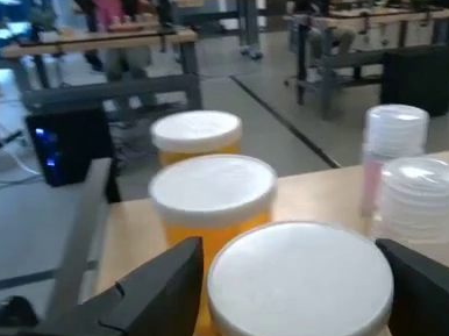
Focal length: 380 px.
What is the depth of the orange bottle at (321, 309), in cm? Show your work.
True span ~ 3.9 cm
Endpoints: (212, 309), (390, 309)
Span in pixels = 390 - 212 = 178 px
Distance = focal length * true span / span in pixels = 380 * 3.9 / 178 = 8.3 cm
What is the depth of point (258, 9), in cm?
488.5
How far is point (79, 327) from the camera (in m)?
0.058
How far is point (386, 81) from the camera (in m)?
3.418
